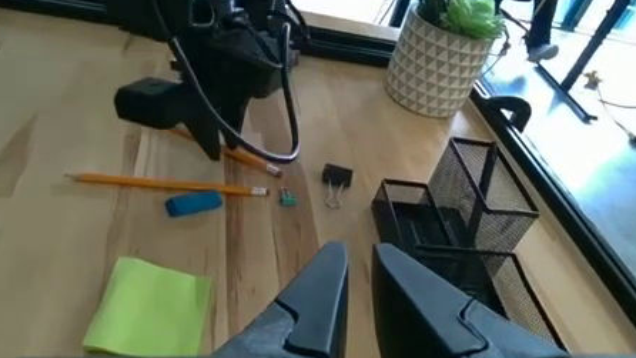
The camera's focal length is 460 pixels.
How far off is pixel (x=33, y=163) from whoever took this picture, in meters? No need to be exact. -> 0.42
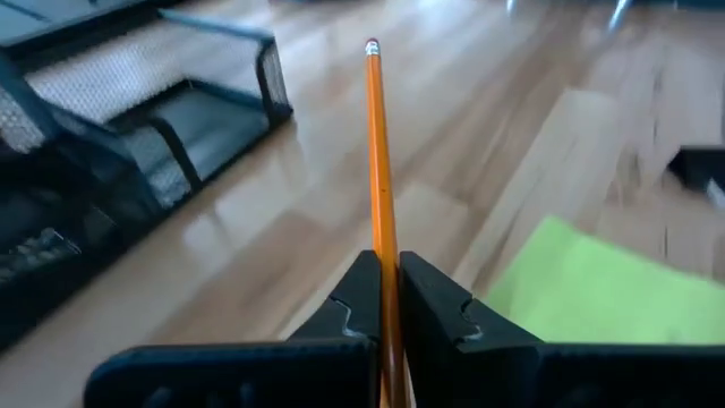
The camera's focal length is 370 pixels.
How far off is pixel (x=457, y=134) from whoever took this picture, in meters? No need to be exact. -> 0.24
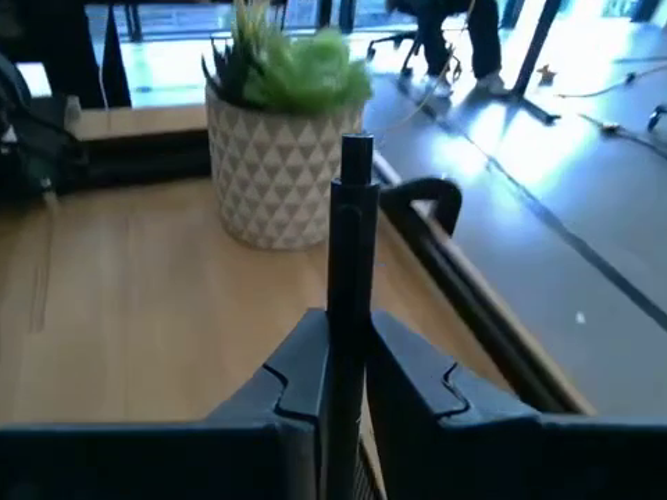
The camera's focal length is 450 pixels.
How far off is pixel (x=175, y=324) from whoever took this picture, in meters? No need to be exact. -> 0.33
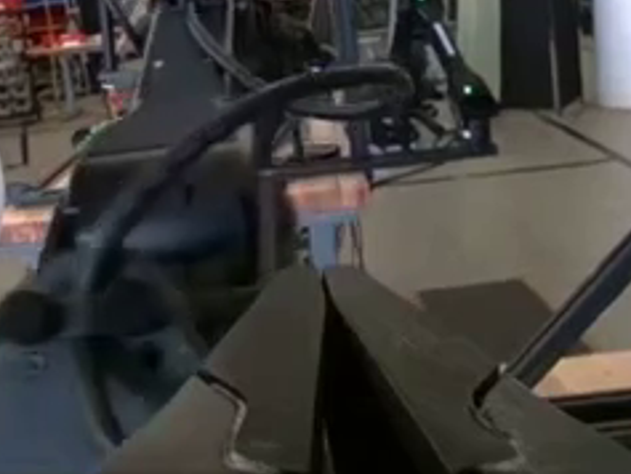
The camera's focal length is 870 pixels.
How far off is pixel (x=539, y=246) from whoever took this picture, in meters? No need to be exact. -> 3.54
